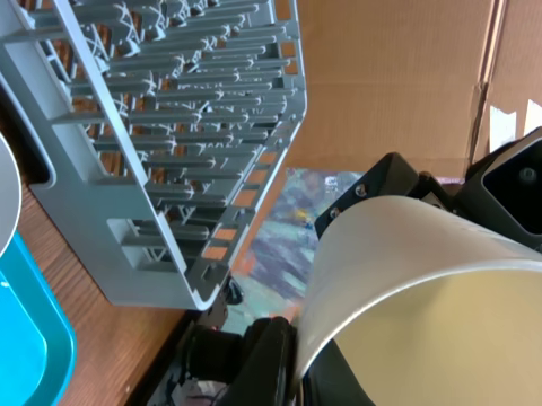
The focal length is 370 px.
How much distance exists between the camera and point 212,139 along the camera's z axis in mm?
432

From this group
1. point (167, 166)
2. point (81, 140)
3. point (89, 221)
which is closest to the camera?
point (81, 140)

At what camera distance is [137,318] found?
0.427 metres

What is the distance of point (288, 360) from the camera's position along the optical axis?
0.254ft

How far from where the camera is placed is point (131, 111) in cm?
37.9

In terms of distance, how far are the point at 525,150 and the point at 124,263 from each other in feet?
1.027

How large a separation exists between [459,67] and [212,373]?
0.703 metres

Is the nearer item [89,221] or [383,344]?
[383,344]

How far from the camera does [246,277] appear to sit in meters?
1.119

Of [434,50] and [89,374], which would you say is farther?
[434,50]

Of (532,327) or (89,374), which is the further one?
(89,374)

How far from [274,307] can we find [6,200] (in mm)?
974

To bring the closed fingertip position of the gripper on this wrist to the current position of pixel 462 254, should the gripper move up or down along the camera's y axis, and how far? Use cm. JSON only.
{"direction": "up", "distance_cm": 2.4}

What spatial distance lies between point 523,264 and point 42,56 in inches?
10.47

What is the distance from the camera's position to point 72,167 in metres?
0.276

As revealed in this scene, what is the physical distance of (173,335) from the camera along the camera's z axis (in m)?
0.497

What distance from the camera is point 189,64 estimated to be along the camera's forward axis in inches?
19.15

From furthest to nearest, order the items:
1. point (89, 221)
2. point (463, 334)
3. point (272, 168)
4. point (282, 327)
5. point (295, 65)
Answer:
point (295, 65) > point (272, 168) > point (89, 221) > point (463, 334) > point (282, 327)

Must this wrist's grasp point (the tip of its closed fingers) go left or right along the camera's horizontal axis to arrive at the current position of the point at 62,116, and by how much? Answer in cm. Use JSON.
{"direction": "left", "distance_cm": 14.5}

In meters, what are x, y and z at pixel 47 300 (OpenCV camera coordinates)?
(-0.176, 0.077, 0.301)

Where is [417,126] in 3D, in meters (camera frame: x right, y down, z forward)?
(0.319, -0.166, 0.778)

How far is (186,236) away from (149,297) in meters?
0.068

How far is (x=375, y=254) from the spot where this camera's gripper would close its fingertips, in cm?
3.0

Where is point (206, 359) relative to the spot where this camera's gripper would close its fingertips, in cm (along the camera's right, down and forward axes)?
(-8.5, 15.9, 36.1)

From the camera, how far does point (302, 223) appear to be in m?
1.037

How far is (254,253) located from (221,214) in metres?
0.617

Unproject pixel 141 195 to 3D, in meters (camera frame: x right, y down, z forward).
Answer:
(-0.095, -0.005, 0.279)
